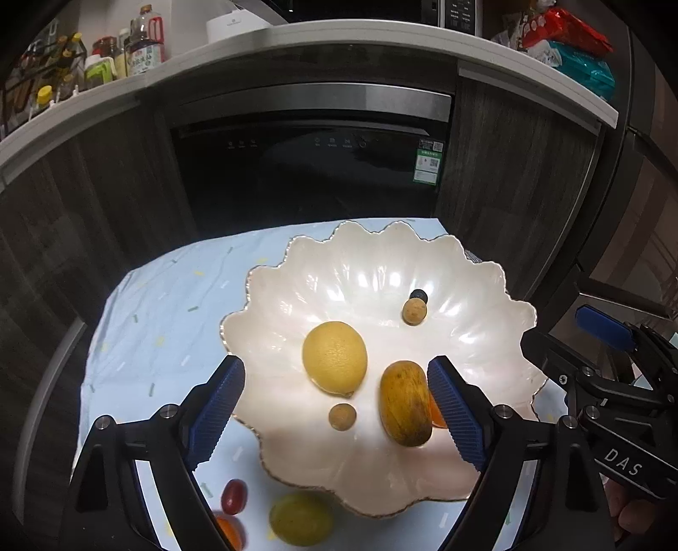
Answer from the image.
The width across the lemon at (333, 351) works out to 5.5 cm.
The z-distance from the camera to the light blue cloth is 24.7 cm.
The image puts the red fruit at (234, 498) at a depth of 14.3 cm.
